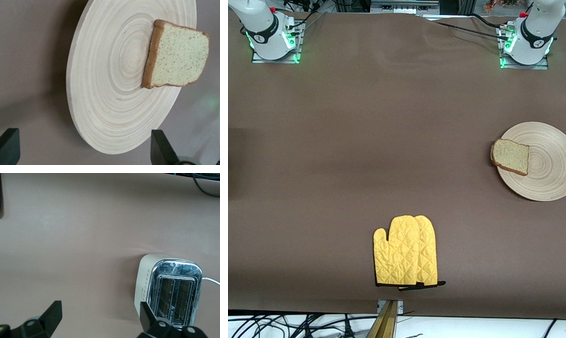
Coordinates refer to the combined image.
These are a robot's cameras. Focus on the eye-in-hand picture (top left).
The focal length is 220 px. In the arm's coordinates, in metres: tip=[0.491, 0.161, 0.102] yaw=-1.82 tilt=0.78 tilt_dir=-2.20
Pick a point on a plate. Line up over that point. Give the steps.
Plate: at (104, 99)
Where the gripper would land: (22, 84)
Gap right in the picture ≈ 0.105 m
Gap up in the picture ≈ -0.059 m
Picture right, in the arm's axes = (cos(yaw), sin(yaw)) = (cos(-1.82), sin(-1.82)) = (-0.247, -0.969)
Picture up, in the arm's axes = (-sin(yaw), cos(yaw)) = (0.969, -0.247)
Move = gap right × picture right + gap up × picture up = 0.105 × (-0.247, -0.969) + (-0.059) × (0.969, -0.247) = (-0.083, -0.087) m
New position = tip + move = (0.491, 0.161) + (-0.083, -0.087) = (0.408, 0.074) m
Length of the move = √((-0.083)² + (-0.087)²) = 0.120 m
Lined up already (within 0.02 m)? 0.120 ≥ 0.02, so no
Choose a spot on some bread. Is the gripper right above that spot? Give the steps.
Bread: at (175, 53)
Where the gripper would land: (22, 84)
Gap right in the picture ≈ 0.261 m
Gap up in the picture ≈ -0.028 m (measured in the arm's xy plane; from this camera angle, the point appears above the landing spot)
Picture right, in the arm's axes = (cos(yaw), sin(yaw)) = (cos(-1.82), sin(-1.82)) = (-0.247, -0.969)
Picture up, in the arm's axes = (-sin(yaw), cos(yaw)) = (0.969, -0.247)
Move = gap right × picture right + gap up × picture up = 0.261 × (-0.247, -0.969) + (-0.028) × (0.969, -0.247) = (-0.092, -0.246) m
New position = tip + move = (0.491, 0.161) + (-0.092, -0.246) = (0.399, -0.085) m
Length of the move = √((-0.092)² + (-0.246)²) = 0.263 m
Lined up (within 0.02 m)? 0.263 ≥ 0.02, so no
